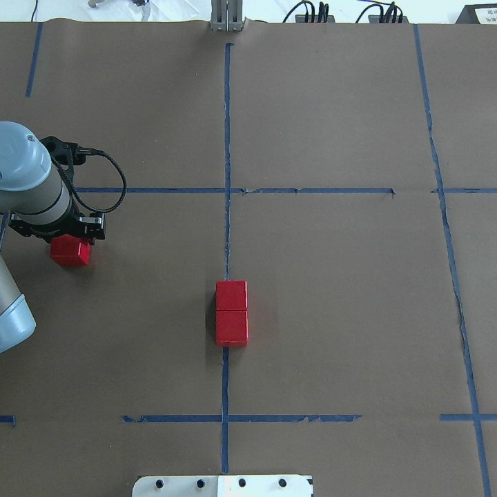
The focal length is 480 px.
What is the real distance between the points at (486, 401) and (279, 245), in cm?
41.6
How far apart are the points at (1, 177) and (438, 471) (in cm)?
72.8
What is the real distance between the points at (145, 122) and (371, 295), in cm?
53.6
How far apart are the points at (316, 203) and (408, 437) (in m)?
0.420
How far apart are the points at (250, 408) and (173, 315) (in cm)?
19.7
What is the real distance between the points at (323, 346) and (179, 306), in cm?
24.9
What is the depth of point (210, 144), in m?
0.934
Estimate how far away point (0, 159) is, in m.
0.516
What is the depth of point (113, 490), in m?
0.717
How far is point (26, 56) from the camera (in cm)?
99.8
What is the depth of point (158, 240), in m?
0.861
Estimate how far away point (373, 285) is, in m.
0.836
